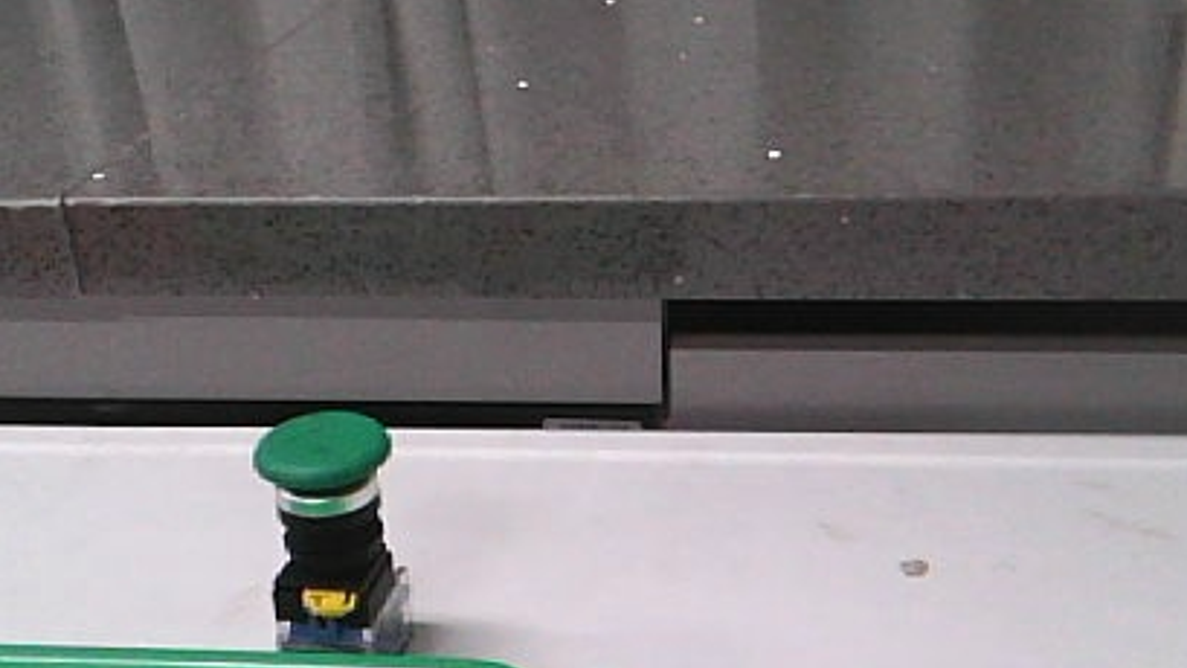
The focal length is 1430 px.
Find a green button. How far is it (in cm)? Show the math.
Location: (329, 451)
Edges: (253, 461), (389, 444)
Span in the image = sqrt((389 - 253)^2 + (461 - 444)^2) = 137 px
Real span ≈ 3.7 cm
Depth = focal length * real span / span in the image = 1430 * 3.7 / 137 = 38.6 cm
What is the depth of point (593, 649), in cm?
43.6
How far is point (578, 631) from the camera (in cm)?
44.4
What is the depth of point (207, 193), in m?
0.539
